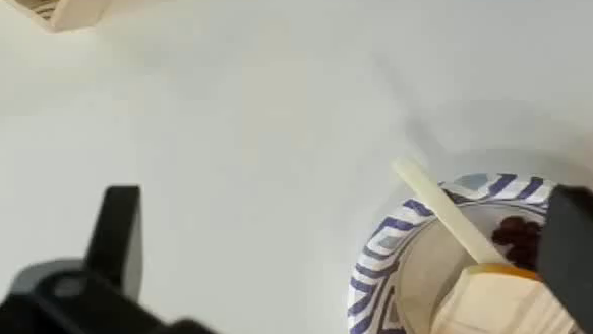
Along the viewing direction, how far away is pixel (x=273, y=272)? 44.8 cm
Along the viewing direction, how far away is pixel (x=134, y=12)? 41.7 cm
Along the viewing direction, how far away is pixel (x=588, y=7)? 40.0 cm
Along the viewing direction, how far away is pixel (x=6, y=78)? 43.1 cm
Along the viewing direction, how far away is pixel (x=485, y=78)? 41.2 cm
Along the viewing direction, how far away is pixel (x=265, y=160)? 43.2 cm
